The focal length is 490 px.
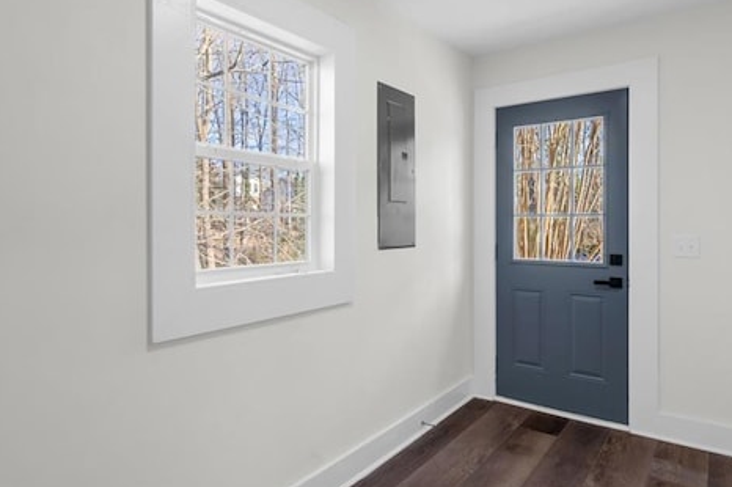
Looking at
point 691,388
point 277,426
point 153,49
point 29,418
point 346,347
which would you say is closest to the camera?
point 29,418

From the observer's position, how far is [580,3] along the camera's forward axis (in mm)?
2644

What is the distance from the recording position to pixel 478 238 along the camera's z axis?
11.4 feet

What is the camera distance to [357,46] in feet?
7.86

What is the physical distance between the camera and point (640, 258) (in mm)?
2901

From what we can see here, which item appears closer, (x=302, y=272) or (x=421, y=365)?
(x=302, y=272)

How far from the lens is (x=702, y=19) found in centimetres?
271

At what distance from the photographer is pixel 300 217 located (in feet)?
7.38

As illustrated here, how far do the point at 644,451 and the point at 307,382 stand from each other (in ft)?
6.30

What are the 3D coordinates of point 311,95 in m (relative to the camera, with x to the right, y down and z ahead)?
(-0.26, -0.69, 2.26)

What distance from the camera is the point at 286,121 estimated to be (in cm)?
217

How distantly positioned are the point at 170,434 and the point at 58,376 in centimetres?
44

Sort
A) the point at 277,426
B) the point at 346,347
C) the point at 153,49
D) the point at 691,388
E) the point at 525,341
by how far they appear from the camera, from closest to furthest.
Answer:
the point at 153,49, the point at 277,426, the point at 346,347, the point at 691,388, the point at 525,341

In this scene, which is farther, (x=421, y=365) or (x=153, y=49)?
(x=421, y=365)

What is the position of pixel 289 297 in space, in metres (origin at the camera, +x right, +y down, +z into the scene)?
(-0.32, 0.23, 2.03)

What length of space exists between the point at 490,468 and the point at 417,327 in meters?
0.83

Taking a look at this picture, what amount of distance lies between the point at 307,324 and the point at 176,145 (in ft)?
3.10

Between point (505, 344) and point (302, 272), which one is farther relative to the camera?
point (505, 344)

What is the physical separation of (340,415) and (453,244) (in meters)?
1.44

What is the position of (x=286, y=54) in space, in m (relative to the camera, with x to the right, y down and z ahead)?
(-0.35, -0.84, 2.15)

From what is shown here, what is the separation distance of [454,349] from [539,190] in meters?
1.19

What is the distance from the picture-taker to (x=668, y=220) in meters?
2.83

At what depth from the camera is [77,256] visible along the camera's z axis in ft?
4.47
